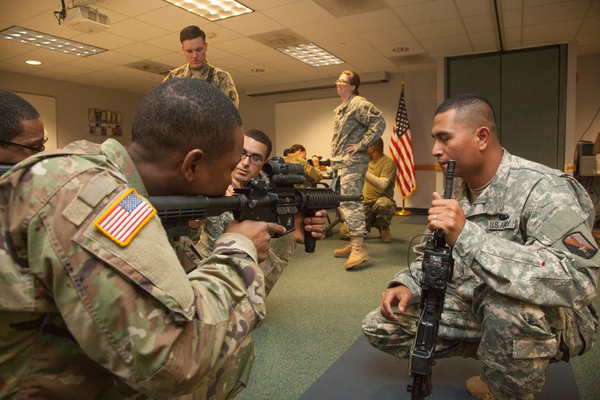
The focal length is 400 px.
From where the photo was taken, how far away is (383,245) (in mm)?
5027

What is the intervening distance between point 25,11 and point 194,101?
532 centimetres

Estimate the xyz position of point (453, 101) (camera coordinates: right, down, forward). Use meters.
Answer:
(0.69, -0.44, 1.77)

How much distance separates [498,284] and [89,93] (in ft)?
32.9

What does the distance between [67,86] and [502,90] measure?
8.89 meters

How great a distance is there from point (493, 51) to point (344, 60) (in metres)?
2.53

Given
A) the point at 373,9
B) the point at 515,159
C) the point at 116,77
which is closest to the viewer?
the point at 515,159

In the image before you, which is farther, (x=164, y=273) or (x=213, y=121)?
(x=213, y=121)

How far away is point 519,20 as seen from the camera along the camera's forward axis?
5230mm

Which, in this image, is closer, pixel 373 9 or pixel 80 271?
pixel 80 271

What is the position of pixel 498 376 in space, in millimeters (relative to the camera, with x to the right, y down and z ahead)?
(738, 658, 1472)

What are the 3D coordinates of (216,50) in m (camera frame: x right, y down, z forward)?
(-1.36, -2.44, 6.45)

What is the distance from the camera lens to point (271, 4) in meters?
4.66

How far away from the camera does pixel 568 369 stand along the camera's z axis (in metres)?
1.95

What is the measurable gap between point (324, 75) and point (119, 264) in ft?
27.4

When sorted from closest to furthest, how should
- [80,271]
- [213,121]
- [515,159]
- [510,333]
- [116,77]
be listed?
1. [80,271]
2. [213,121]
3. [510,333]
4. [515,159]
5. [116,77]

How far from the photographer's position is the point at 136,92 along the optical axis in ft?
33.6

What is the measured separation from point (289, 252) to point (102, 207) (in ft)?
3.23

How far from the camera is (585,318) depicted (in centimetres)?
150

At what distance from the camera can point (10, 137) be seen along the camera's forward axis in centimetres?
173

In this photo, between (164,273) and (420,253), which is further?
(420,253)

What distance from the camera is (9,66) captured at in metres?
7.50

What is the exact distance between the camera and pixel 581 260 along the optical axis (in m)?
1.34
